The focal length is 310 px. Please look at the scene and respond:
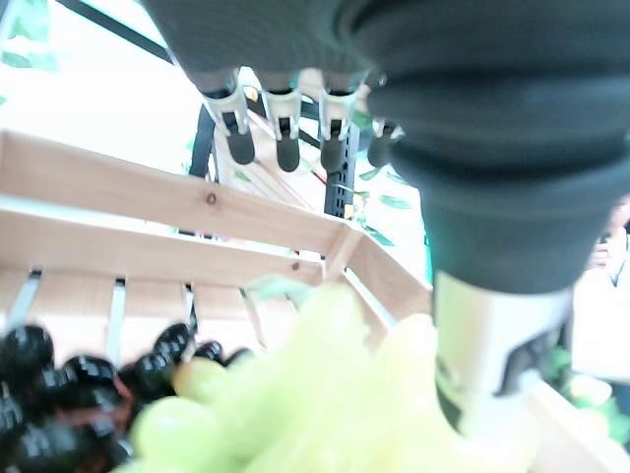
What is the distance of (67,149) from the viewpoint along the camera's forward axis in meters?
0.211

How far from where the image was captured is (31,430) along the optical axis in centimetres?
13.4

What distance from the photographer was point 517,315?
0.069 meters

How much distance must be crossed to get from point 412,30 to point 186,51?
6.1 centimetres

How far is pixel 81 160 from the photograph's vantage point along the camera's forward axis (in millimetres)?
217

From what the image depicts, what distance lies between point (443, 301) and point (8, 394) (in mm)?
199

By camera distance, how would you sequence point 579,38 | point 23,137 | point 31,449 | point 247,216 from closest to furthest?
point 579,38
point 31,449
point 23,137
point 247,216

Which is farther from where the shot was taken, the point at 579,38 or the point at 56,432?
the point at 56,432

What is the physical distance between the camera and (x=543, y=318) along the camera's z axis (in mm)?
69

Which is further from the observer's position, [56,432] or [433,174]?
[56,432]

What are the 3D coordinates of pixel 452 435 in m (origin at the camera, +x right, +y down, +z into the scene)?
(0.059, 0.082, 0.140)

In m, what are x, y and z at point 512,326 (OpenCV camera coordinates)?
(0.044, 0.017, 0.071)

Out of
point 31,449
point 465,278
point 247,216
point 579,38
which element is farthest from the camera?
point 247,216

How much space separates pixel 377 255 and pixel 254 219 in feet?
0.457

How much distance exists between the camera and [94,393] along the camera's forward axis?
0.506 ft

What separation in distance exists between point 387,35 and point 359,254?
31.3 centimetres

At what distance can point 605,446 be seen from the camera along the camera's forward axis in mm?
189

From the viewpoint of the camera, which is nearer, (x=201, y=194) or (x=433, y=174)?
(x=433, y=174)

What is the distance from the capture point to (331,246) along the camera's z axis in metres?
0.369

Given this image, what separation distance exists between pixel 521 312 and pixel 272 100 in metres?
0.170

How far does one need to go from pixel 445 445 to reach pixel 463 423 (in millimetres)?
61

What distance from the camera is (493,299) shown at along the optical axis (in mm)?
69

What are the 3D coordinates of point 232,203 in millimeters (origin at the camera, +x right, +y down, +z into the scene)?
(-83, -47, 289)
